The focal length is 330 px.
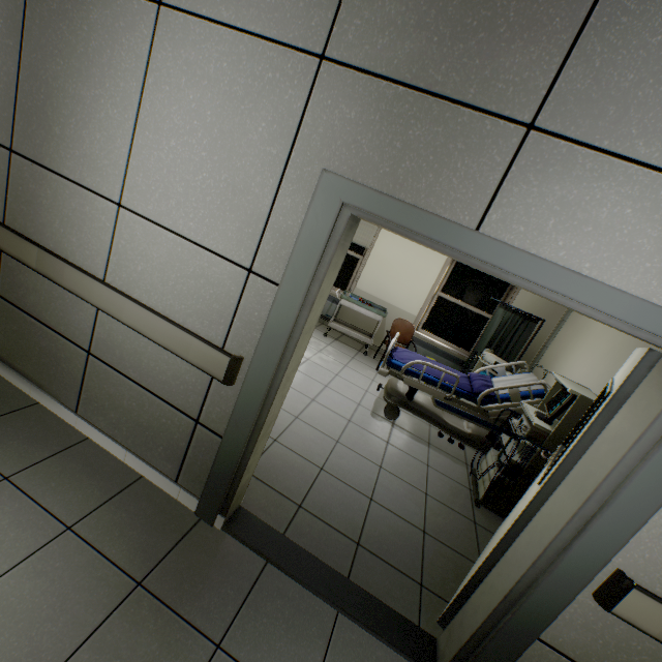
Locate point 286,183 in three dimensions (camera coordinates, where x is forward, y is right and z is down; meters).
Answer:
(1.59, -0.22, -0.71)

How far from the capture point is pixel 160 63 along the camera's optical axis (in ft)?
5.51

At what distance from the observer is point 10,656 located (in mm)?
1312

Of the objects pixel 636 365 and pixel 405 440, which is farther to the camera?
pixel 405 440

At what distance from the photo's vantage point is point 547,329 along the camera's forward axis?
227 inches

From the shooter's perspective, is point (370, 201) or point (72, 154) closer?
point (370, 201)

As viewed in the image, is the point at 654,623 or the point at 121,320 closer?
the point at 654,623

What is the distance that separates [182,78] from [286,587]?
9.31 ft

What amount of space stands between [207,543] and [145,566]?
0.34 metres

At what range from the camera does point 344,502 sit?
274 cm

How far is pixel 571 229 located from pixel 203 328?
5.94 ft

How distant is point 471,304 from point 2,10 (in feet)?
21.1

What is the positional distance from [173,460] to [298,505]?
3.25ft

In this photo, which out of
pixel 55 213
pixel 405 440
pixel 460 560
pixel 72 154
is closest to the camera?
pixel 72 154

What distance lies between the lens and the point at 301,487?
8.85ft

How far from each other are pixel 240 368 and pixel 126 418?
39.3 inches

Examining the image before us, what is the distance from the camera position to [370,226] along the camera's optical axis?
6.32 meters

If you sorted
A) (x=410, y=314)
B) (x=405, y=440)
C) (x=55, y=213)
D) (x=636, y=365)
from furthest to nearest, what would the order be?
(x=410, y=314)
(x=405, y=440)
(x=55, y=213)
(x=636, y=365)

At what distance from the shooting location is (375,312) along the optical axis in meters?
5.98

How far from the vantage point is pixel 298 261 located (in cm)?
161

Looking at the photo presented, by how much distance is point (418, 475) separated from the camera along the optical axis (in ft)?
11.5

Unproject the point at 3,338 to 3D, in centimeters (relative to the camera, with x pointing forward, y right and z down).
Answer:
(246, -243, 6)

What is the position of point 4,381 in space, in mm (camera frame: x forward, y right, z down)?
(2480, -2446, 376)
